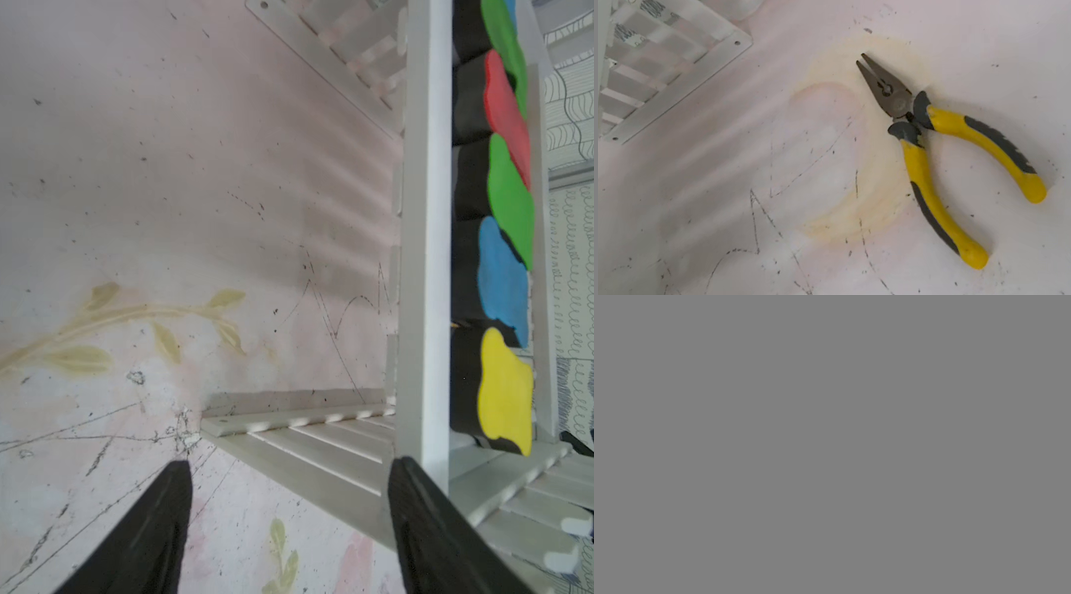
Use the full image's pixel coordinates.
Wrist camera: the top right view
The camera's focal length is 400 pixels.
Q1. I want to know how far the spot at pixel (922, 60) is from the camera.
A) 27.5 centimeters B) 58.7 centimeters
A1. A)

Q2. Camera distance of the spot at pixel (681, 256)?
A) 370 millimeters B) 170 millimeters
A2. A)

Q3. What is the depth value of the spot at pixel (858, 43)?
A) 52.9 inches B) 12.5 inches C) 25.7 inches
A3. B)

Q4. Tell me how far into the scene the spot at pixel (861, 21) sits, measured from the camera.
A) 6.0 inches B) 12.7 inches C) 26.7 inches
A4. B)

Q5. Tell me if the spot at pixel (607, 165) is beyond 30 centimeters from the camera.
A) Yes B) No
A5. A)

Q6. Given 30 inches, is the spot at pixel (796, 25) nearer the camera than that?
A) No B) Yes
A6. B)

